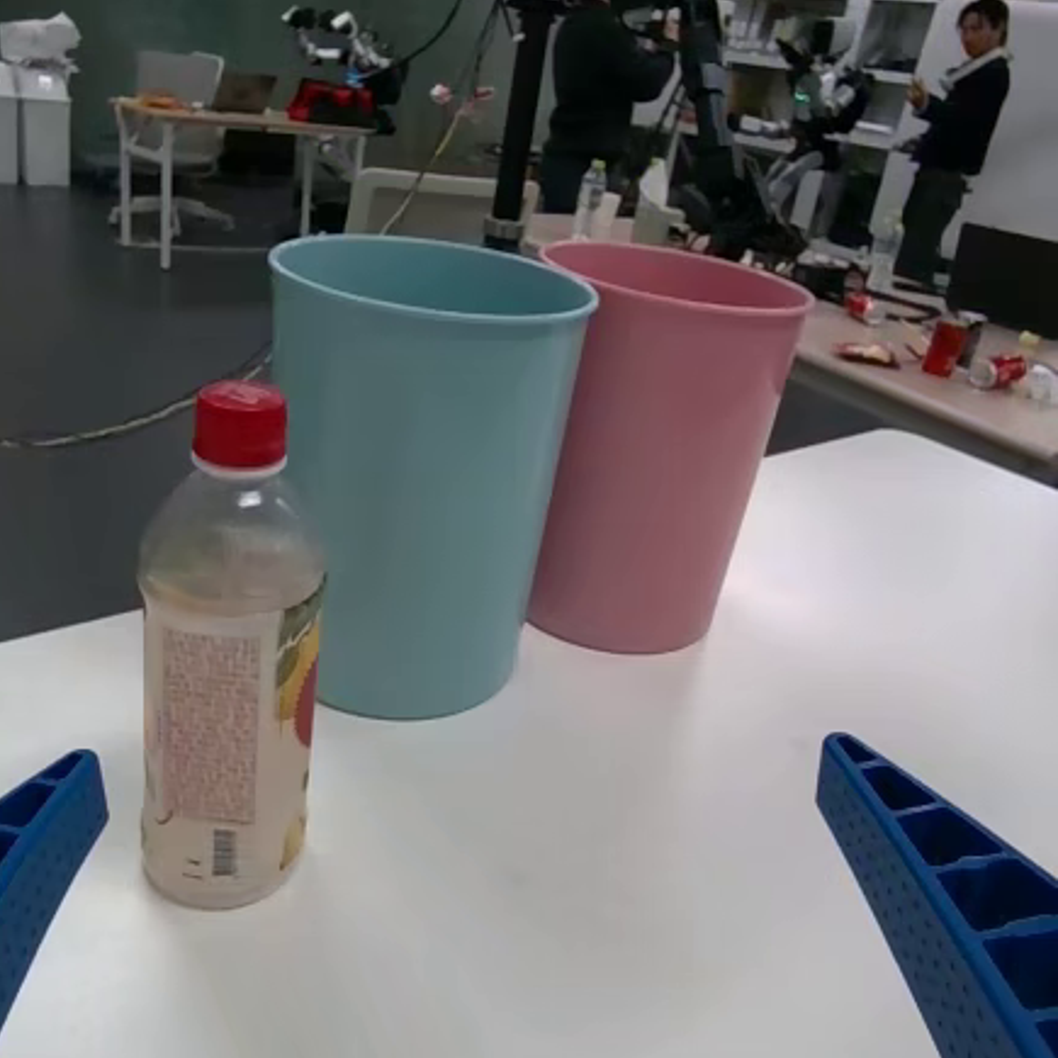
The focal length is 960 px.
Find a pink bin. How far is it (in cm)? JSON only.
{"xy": [660, 441], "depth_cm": 52.8}
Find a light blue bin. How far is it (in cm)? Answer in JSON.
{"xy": [429, 460], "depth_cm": 43.7}
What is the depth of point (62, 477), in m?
2.498
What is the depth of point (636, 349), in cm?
51.0
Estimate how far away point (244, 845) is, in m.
0.370
